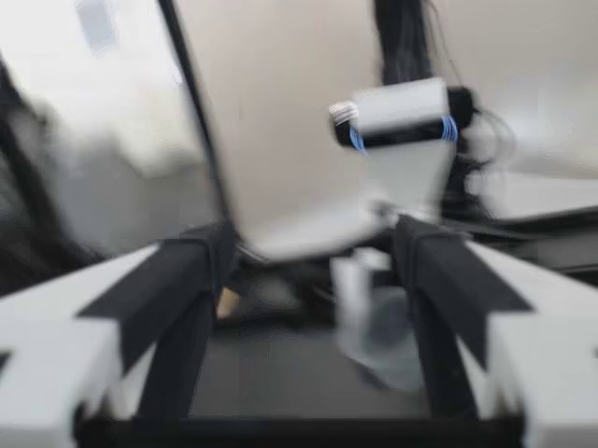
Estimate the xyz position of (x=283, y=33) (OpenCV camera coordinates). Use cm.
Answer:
(-1.9, -30.6, 91.1)

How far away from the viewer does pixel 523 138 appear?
882 mm

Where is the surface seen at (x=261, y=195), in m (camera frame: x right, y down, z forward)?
(-0.059, -0.063, 1.009)

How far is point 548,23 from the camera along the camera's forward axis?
81.1cm

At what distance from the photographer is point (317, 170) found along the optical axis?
97.5cm

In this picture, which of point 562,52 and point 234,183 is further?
point 234,183

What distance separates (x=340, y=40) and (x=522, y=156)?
324 millimetres

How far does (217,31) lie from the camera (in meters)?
0.93

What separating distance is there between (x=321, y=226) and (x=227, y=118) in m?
0.24

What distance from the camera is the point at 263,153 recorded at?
98.1cm

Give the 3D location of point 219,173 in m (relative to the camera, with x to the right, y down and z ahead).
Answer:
(-0.122, -0.095, 0.947)

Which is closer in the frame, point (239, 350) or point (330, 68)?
point (239, 350)

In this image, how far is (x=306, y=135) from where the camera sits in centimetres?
95.6

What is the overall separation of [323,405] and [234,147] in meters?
0.54

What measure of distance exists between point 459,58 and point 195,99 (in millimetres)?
394

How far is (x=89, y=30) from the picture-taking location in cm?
97.8

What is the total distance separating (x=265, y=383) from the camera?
2.021ft

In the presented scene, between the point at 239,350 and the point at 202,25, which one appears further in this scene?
the point at 202,25

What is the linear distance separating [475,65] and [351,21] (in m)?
0.19

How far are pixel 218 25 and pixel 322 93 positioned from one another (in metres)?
0.20

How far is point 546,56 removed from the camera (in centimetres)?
82.9
